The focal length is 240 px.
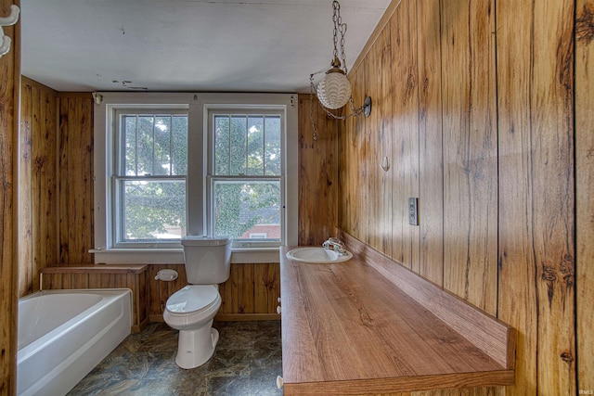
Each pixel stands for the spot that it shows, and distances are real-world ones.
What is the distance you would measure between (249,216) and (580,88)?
2374mm

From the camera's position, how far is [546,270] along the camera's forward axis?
1.88 feet

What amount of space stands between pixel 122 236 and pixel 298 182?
76.2 inches

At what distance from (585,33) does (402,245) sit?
3.03ft

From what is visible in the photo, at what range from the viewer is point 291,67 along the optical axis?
6.52ft

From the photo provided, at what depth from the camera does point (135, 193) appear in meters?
2.55

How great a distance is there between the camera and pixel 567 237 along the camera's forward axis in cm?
53

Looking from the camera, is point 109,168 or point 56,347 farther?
point 109,168

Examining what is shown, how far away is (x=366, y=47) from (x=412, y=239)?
1356mm

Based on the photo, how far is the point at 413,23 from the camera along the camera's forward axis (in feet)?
3.63

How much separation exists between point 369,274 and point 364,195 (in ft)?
1.94

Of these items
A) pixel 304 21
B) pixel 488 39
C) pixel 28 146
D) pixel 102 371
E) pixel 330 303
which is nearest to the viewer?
pixel 488 39

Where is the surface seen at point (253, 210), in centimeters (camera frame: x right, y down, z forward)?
(-46, 13, 257)

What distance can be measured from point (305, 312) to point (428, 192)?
0.70 meters

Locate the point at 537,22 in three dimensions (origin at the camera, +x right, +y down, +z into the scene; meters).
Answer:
(0.59, -0.43, 0.59)

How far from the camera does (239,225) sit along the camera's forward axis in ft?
8.34

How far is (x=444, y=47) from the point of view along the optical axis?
921mm

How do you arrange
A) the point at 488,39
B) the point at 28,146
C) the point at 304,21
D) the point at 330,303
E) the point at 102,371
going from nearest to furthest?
the point at 488,39, the point at 330,303, the point at 304,21, the point at 102,371, the point at 28,146

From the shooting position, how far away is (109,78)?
85.4 inches

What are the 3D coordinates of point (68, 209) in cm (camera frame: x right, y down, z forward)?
(-233, 11, 246)

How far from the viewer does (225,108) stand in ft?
8.29

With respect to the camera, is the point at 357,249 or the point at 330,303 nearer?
the point at 330,303

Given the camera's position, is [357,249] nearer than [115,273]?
Yes
